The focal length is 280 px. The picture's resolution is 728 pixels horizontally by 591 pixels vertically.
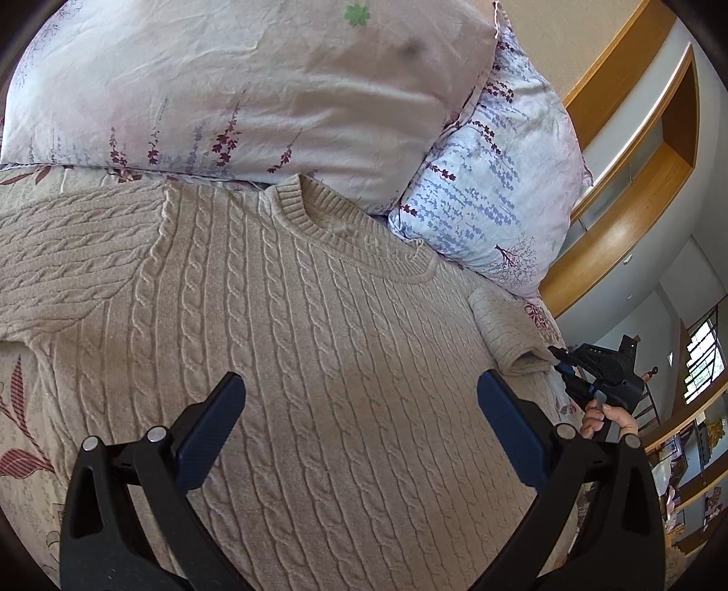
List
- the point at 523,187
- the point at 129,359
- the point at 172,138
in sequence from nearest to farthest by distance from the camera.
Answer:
1. the point at 129,359
2. the point at 172,138
3. the point at 523,187

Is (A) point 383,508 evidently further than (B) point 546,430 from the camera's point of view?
Yes

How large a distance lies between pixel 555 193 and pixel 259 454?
1.762 feet

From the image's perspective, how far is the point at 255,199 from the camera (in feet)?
0.764

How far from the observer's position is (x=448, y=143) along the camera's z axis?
317mm

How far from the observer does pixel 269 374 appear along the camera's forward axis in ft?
0.482

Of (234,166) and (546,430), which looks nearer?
(546,430)

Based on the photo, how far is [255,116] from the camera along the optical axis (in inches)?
6.92

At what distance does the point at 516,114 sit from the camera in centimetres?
29.7

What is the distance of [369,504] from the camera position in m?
0.123

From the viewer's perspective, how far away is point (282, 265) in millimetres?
209

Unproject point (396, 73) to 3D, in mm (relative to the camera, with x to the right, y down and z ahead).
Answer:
(32, -211, 201)

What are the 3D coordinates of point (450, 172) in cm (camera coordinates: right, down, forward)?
(11.2, -15.8, 31.9)

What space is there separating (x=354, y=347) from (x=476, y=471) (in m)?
0.140

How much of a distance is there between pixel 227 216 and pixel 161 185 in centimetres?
6.6

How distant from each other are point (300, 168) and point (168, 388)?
0.704 ft

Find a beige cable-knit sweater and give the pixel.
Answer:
(319, 346)

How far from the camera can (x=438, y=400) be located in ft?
0.668
